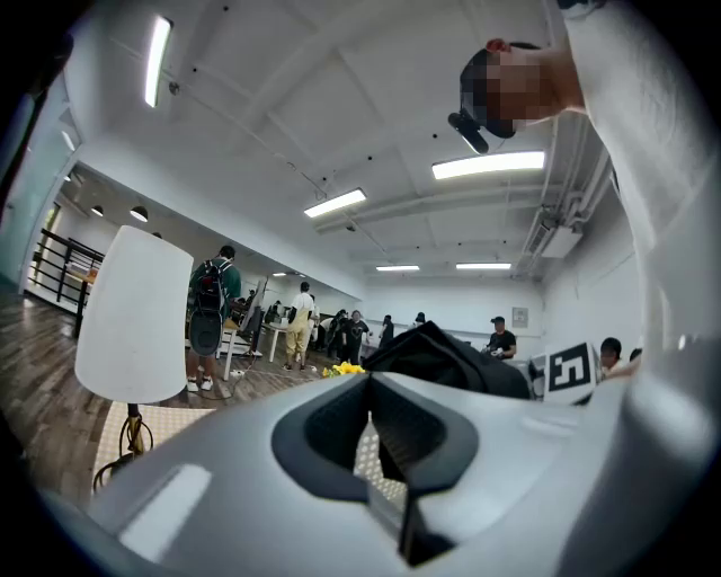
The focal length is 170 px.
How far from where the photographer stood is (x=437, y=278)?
471.9 centimetres

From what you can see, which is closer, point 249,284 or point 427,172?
point 427,172

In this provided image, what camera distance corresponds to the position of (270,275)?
5600 millimetres

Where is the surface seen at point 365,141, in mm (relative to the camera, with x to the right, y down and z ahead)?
(37, -2104, 1992)

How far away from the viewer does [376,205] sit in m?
3.167

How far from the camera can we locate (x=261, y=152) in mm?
2224

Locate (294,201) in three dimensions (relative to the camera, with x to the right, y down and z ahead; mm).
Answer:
(-1519, -1931, 3388)

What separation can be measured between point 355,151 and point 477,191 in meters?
1.978

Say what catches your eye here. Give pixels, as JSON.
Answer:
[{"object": "garment", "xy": [452, 362]}]

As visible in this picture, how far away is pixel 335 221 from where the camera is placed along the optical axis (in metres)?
3.764

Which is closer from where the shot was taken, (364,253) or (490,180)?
(490,180)

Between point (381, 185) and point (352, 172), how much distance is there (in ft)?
1.824

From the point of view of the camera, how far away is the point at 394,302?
16.866 feet

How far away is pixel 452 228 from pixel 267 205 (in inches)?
151.69

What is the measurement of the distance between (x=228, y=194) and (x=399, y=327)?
5.203m

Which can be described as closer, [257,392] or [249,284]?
[257,392]

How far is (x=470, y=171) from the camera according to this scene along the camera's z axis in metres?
1.357

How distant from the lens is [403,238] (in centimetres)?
389.7
